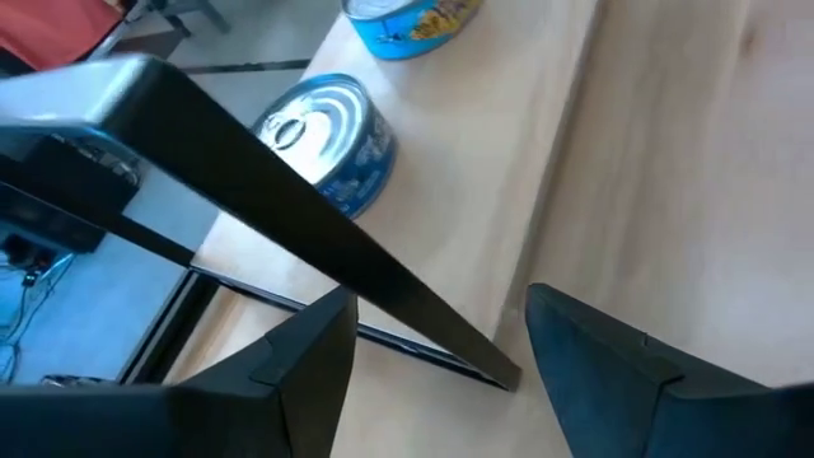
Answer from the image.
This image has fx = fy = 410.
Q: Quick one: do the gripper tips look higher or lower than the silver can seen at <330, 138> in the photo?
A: lower
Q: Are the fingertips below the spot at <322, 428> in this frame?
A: no
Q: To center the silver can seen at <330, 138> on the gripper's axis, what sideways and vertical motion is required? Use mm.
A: left: 50 mm; up: 30 mm
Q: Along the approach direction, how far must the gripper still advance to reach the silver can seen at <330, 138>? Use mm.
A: 111 mm
